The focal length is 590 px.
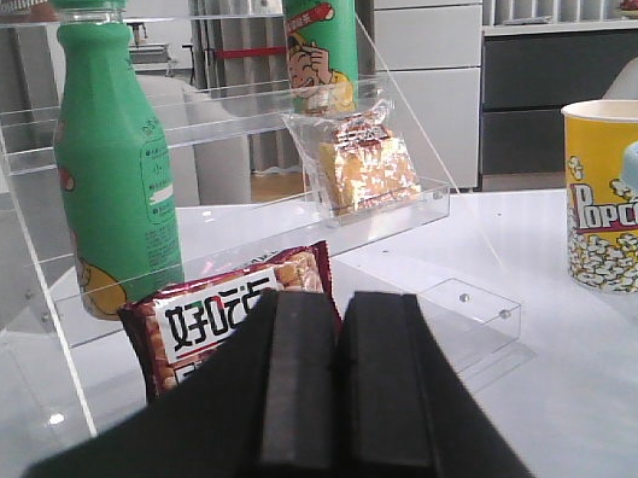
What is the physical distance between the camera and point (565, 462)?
0.380m

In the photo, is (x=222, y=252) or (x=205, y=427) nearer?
(x=205, y=427)

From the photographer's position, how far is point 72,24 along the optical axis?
1.083 ft

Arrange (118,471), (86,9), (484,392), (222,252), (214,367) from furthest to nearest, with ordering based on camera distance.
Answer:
1. (484,392)
2. (222,252)
3. (86,9)
4. (214,367)
5. (118,471)

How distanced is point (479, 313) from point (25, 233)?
39.5cm

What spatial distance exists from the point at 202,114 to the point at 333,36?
0.477 feet

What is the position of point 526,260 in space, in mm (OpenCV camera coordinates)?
(239, 24, 677)

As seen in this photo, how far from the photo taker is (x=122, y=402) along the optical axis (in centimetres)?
47.3

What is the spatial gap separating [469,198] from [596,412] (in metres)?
0.520

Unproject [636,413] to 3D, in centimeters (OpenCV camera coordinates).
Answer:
(22.2, 12.1, 41.8)

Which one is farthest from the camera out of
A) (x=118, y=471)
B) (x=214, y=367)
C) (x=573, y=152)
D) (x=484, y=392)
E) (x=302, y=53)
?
(x=573, y=152)

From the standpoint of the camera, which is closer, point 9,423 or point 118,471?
point 118,471

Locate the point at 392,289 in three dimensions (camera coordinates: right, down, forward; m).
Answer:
(0.078, 0.053, 0.632)

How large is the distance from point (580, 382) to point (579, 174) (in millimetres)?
210

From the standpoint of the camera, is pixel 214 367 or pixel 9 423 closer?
pixel 214 367

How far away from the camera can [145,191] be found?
0.361 metres

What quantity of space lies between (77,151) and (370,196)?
0.242 meters

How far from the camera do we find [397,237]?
77.1 centimetres

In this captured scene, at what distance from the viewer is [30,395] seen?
0.492 metres

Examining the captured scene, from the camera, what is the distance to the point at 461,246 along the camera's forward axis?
2.379 ft

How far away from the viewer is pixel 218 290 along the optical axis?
0.362 meters

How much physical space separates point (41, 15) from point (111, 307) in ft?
0.770

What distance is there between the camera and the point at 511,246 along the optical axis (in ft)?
2.358
